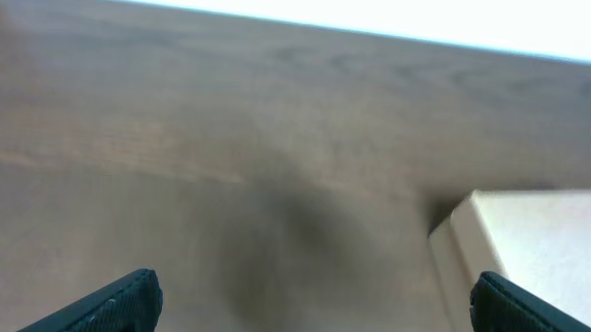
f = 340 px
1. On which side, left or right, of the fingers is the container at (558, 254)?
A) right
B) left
A)
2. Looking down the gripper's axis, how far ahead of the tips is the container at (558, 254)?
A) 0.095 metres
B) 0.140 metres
B)
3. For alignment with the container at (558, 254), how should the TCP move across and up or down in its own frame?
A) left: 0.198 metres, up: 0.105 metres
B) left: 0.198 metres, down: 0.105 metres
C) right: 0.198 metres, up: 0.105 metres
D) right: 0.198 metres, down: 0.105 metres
D)
